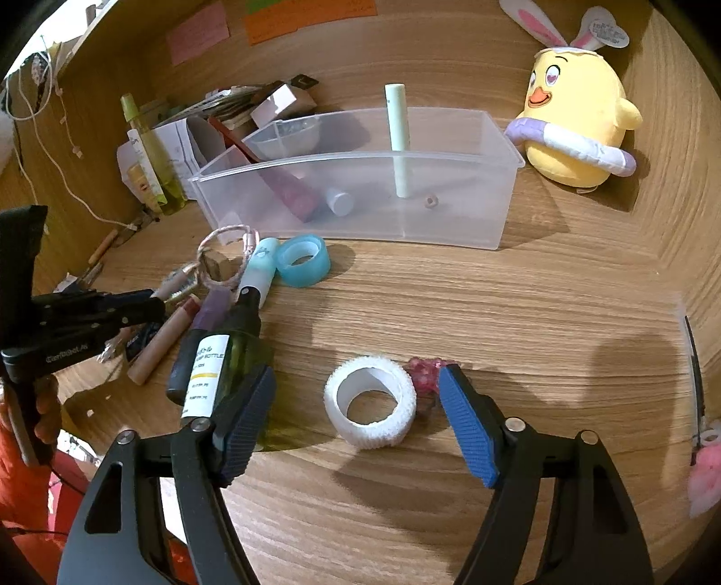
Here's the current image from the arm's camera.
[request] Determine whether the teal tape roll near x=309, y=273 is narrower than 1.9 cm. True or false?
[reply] false
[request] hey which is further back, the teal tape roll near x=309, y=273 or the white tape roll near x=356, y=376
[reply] teal tape roll
